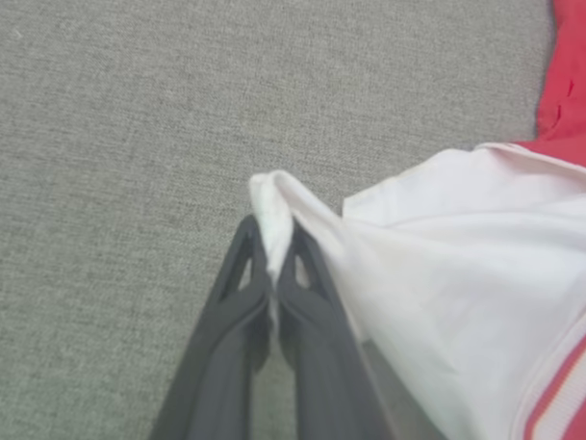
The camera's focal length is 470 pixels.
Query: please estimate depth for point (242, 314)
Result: 3.0 inches
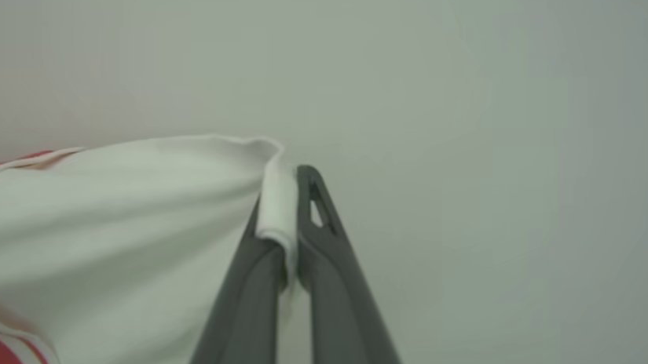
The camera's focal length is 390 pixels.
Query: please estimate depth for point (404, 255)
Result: 10.7 inches
